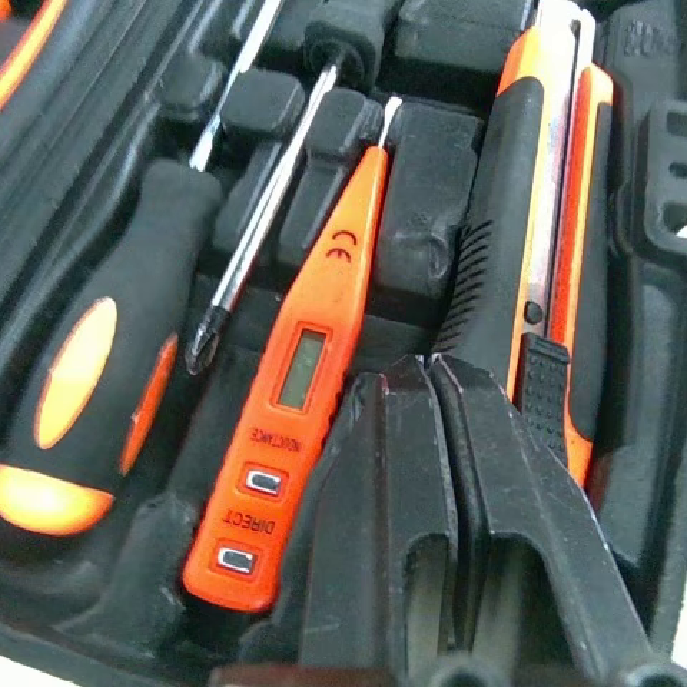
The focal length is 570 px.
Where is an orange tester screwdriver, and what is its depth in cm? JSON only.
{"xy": [238, 547], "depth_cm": 9.9}
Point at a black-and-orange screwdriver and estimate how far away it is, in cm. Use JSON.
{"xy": [95, 387], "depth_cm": 10.6}
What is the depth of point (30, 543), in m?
0.102
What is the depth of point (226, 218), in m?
0.125
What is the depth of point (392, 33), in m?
0.151
